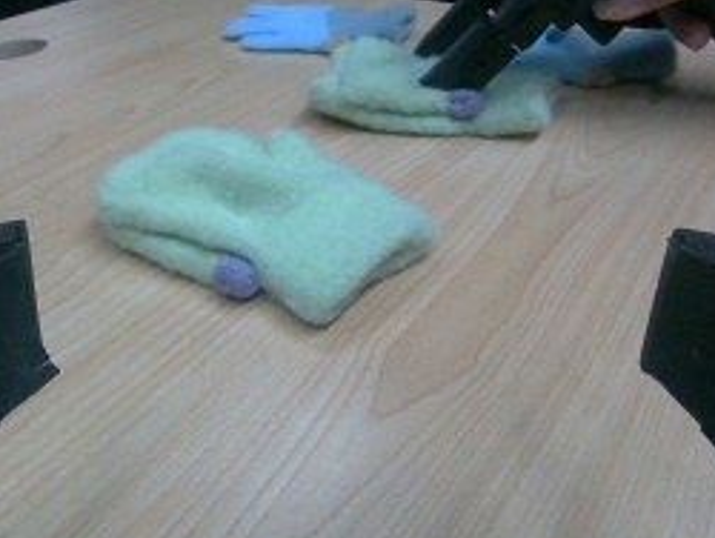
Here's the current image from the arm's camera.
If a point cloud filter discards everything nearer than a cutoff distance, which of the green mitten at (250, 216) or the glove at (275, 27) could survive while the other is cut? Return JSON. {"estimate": "the glove"}
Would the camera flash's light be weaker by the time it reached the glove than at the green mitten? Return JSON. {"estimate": "yes"}
